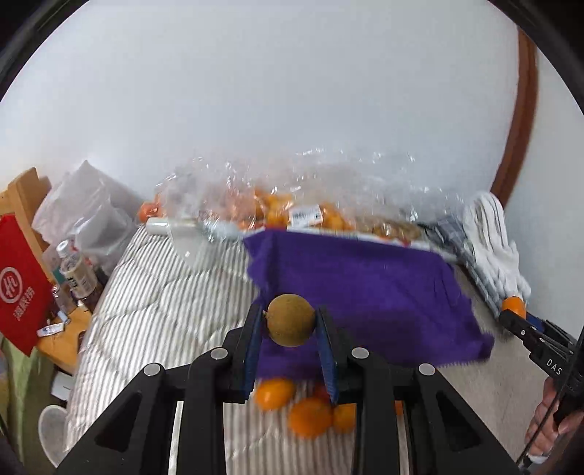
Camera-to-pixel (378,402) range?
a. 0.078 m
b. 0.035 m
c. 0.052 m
c. 0.052 m

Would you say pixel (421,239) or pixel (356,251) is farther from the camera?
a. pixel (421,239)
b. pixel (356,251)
a. pixel (421,239)

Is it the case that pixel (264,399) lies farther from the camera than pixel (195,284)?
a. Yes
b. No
b. No

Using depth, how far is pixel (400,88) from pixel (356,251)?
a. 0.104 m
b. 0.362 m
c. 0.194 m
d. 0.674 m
b. 0.362 m

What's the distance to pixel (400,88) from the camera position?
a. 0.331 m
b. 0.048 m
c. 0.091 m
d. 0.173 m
a. 0.331 m

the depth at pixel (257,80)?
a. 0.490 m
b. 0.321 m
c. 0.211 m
b. 0.321 m

